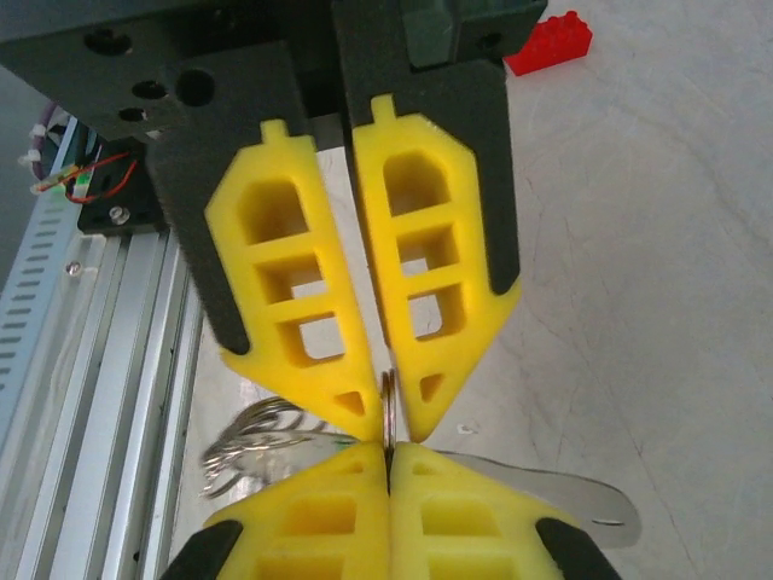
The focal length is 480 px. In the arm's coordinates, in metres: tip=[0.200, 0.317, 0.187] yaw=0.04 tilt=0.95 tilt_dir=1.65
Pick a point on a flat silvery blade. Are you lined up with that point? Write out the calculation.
Flat silvery blade: at (568, 494)
Going straight down, the gripper lands at: (405, 517)
Error right in the picture ≈ 0.084 m
Error up in the picture ≈ 0.010 m
Picture right, in the arm's axes = (cos(yaw), sin(yaw)) = (cos(0.04), sin(0.04)) = (0.999, 0.040)
Picture up, in the arm's axes = (-sin(yaw), cos(yaw)) = (-0.040, 0.999)
Move = error right × picture right + error up × picture up = 0.084 × (0.999, 0.040) + 0.010 × (-0.040, 0.999) = (0.084, 0.013) m
Target = tip + move = (0.200, 0.317) + (0.084, 0.013) = (0.284, 0.330) m
Distance to move = √(0.084² + 0.013²) = 0.085 m
Lined up (within 0.02 m)? 0.085 ≥ 0.02, so no
